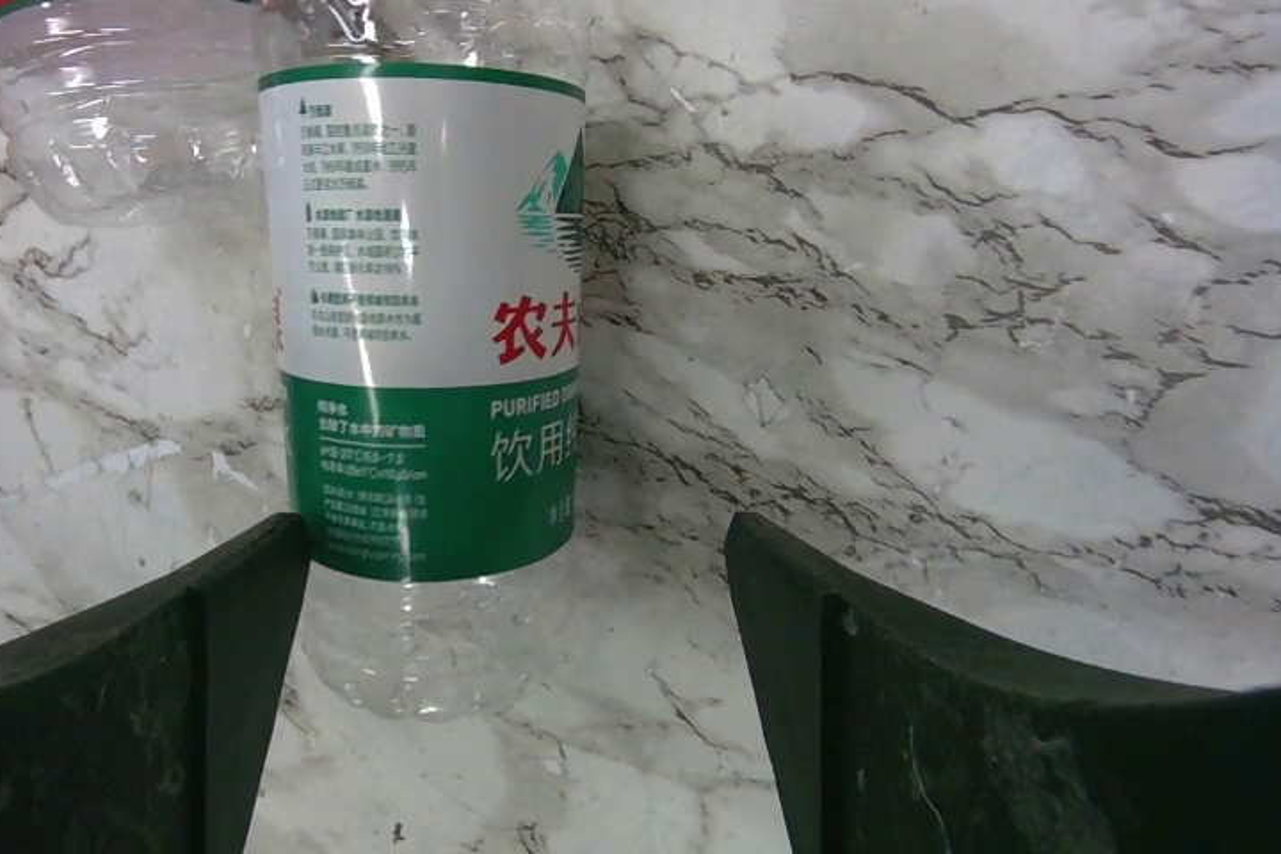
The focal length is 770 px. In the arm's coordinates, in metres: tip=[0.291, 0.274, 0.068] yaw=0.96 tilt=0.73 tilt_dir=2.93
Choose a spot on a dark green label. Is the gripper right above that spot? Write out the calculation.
Dark green label: pixel (429, 470)
Spot straight below the gripper: (513, 527)
Offset right in the image ~ -0.012 m
Offset up in the image ~ 0.014 m
Image right, in the arm's axes = (cos(yaw), sin(yaw)) = (cos(0.96), sin(0.96)) = (0.574, 0.819)
Image up, in the arm's axes = (-sin(yaw), cos(yaw)) = (-0.819, 0.574)
Move = offset right * image right + offset up * image up = -0.012 * (0.574, 0.819) + 0.014 * (-0.819, 0.574) = (-0.018, -0.002) m
New position = tip + move = (0.291, 0.274) + (-0.018, -0.002) = (0.273, 0.272) m
Distance to move = sqrt((-0.018)**2 + (-0.002)**2) = 0.018 m
Lined up (within 0.02 m)? 0.018 < 0.02, so yes
